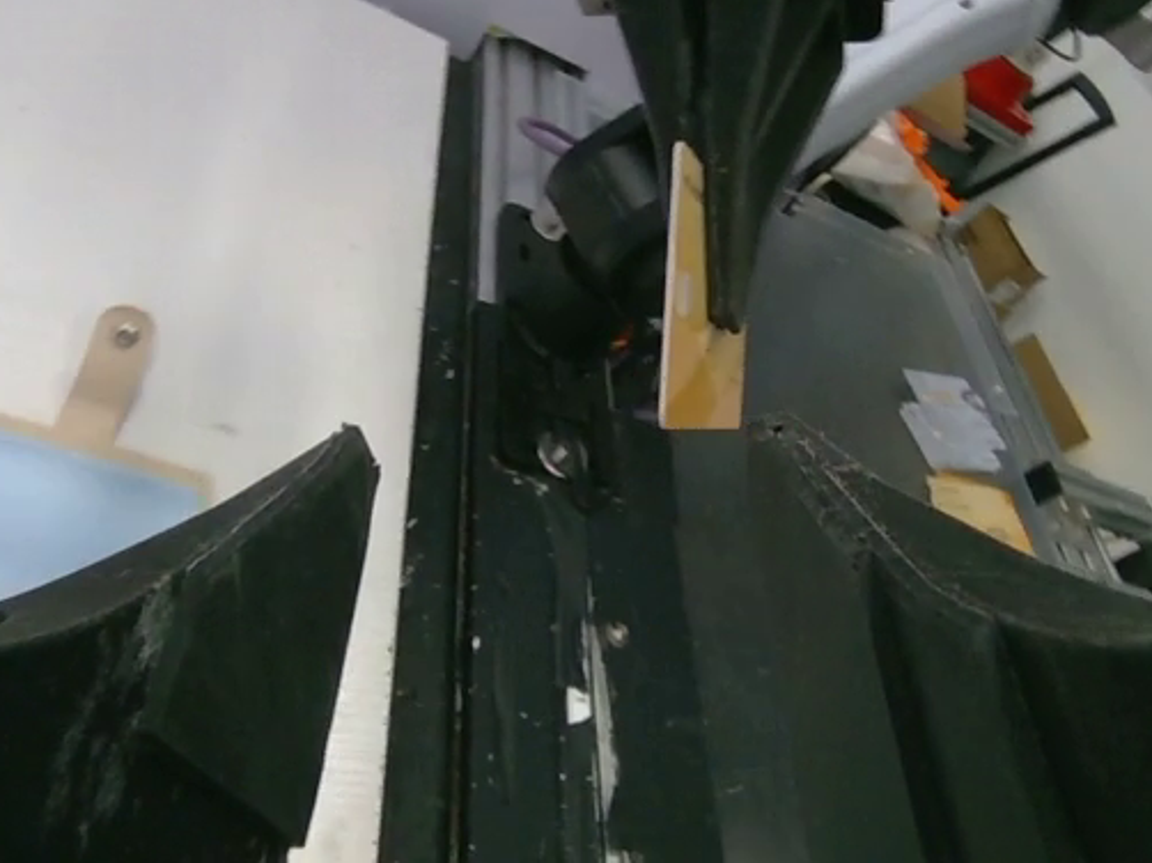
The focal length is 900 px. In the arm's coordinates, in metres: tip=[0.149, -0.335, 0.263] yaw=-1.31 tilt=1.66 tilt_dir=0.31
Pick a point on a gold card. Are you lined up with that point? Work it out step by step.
Gold card: pixel (701, 379)
Spot straight below the gripper: (208, 837)
Gap right in the image ≈ 0.039 m
Gap up in the image ≈ 0.037 m
Image right, in the arm's axes = (cos(yaw), sin(yaw)) = (cos(-1.31), sin(-1.31)) = (0.258, -0.966)
Image up, in the arm's axes = (-sin(yaw), cos(yaw)) = (0.966, 0.258)
Move = gap right · image right + gap up · image up = 0.039 · (0.258, -0.966) + 0.037 · (0.966, 0.258) = (0.046, -0.028) m
New position = tip + move = (0.149, -0.335) + (0.046, -0.028) = (0.195, -0.363) m
Distance to move = √(0.046² + (-0.028)²) = 0.054 m
Lined up (within 0.02 m)? 0.054 ≥ 0.02, so no
